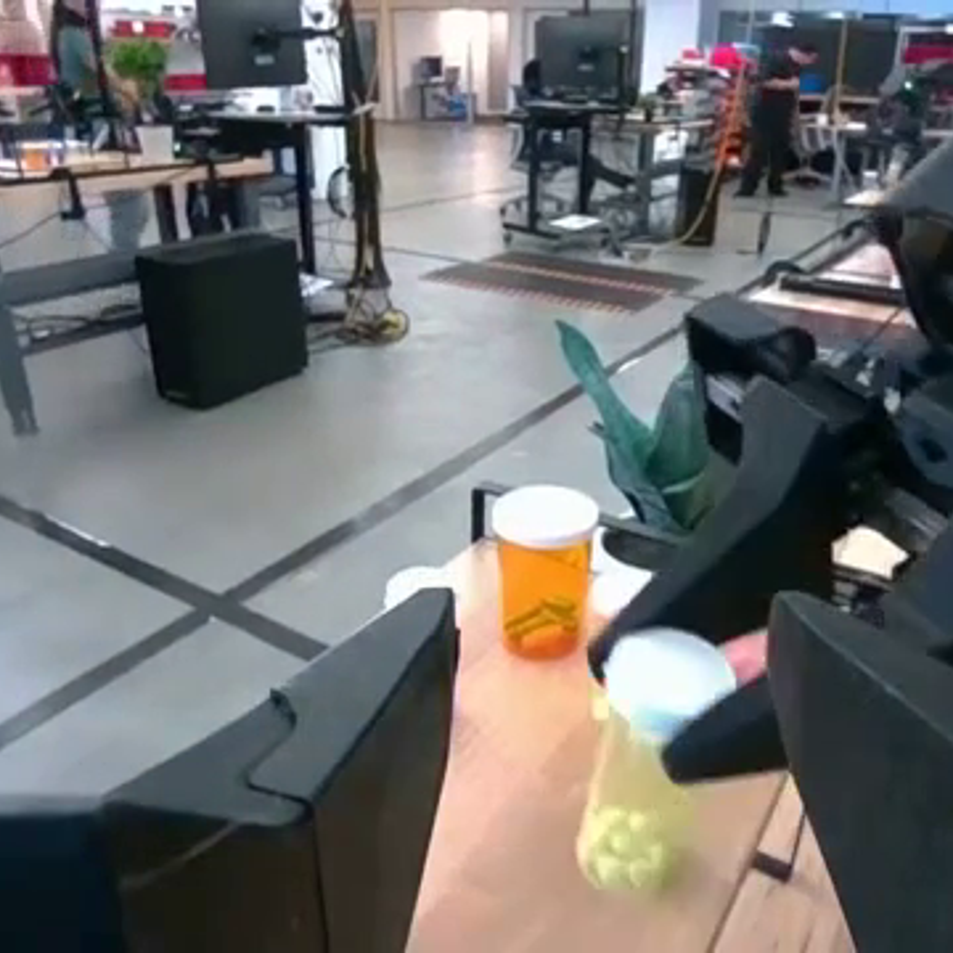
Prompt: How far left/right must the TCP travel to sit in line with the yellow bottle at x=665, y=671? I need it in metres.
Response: Roughly 0.012 meters right.

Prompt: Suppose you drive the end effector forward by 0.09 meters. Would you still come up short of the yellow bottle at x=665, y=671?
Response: no

